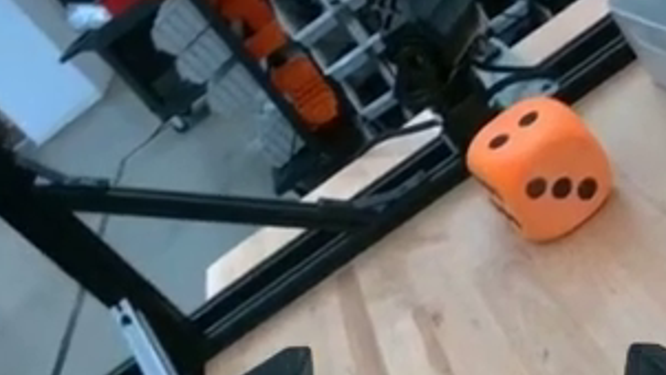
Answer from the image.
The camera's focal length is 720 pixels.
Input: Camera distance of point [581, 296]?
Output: 47.2 cm
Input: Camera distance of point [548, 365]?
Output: 44.5 cm
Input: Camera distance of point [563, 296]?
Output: 48.3 cm
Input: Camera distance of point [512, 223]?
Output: 58.1 cm
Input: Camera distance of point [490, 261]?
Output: 56.3 cm
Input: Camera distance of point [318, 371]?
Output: 59.5 cm
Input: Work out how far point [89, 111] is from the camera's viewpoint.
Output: 533.3 cm
